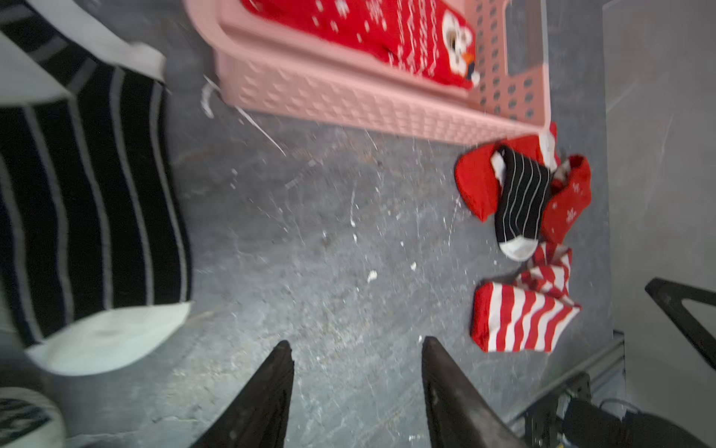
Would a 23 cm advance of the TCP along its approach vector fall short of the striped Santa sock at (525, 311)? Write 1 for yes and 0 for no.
0
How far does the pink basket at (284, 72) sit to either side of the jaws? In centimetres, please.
Left: 3.7 cm.
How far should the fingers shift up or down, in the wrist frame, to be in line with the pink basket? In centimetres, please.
Up: 9.1 cm.
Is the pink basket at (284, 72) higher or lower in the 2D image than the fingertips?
Higher.
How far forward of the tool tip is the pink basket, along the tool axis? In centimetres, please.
About 8.2 cm.
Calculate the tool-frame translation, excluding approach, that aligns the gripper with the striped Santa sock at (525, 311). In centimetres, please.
Right: 21.7 cm / down: 16.2 cm.
